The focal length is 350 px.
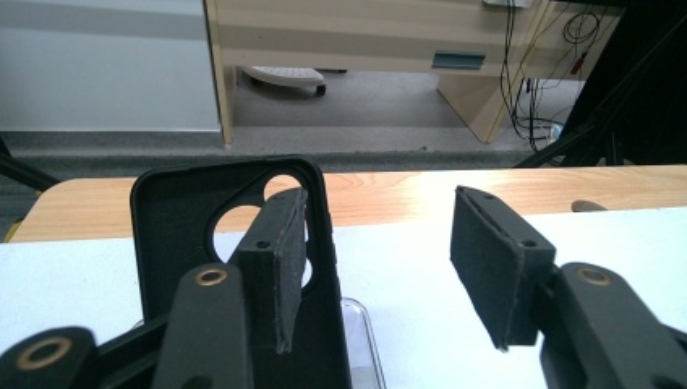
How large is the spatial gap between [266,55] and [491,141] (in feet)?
3.618

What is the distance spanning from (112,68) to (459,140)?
4.626 feet

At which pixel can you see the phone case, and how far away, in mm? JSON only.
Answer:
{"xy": [201, 243], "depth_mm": 150}

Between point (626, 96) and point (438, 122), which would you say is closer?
point (626, 96)

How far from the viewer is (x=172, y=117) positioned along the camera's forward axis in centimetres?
128.5

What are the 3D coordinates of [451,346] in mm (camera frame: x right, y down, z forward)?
(71, 101, 233)

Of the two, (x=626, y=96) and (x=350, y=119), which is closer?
(x=626, y=96)

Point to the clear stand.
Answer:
[362,333]

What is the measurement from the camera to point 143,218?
141 millimetres

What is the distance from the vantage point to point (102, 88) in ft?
3.827

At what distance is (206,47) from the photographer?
113.9 centimetres

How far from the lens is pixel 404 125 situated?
170.7cm

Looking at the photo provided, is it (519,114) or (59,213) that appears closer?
(59,213)

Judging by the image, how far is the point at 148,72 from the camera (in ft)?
3.797

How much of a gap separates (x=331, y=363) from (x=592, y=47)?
1762 millimetres

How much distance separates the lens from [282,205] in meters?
0.096

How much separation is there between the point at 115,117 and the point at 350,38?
885 mm

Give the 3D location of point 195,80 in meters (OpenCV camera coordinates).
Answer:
(-0.514, -0.392, 1.205)

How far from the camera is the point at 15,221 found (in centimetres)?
106.5
